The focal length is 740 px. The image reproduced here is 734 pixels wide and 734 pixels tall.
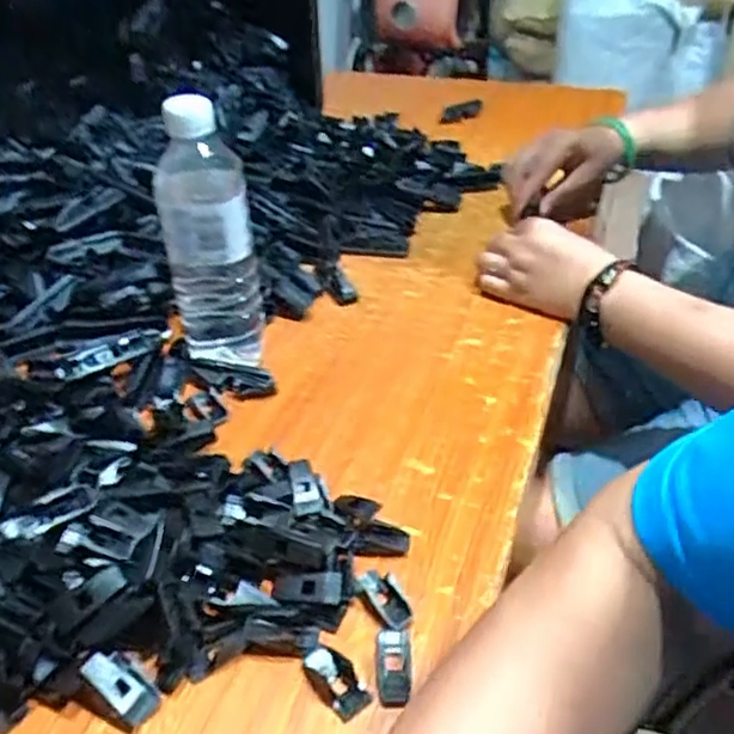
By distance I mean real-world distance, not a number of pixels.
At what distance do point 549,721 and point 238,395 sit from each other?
1.208ft

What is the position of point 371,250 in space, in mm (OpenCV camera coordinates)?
(4, -121, 768)

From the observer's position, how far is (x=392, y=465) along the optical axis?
0.520 metres

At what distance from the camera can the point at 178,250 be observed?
0.544m

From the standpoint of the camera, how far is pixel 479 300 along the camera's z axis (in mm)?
689

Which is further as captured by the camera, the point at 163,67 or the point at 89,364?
the point at 163,67

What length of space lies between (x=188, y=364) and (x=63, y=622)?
0.826ft

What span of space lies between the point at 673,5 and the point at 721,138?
203.3cm

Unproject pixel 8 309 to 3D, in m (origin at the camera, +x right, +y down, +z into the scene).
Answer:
(-0.329, -0.053, 0.679)

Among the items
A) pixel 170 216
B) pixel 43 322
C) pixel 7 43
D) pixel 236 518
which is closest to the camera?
pixel 236 518

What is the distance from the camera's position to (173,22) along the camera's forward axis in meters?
1.039

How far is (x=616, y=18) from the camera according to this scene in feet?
8.311

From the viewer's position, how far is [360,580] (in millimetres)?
435

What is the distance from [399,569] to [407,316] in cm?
29.1

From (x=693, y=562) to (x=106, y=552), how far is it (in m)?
0.300

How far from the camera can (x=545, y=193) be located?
818mm

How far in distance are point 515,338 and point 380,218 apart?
0.238 meters

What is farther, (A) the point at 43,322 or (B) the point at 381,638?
(A) the point at 43,322

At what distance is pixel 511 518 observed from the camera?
0.477 m

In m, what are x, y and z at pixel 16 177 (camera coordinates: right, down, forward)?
(-0.349, -0.189, 0.735)

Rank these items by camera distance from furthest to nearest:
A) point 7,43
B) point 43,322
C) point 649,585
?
point 7,43 > point 43,322 > point 649,585

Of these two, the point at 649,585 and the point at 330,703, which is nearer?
the point at 649,585

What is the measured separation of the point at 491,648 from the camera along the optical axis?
29.2cm
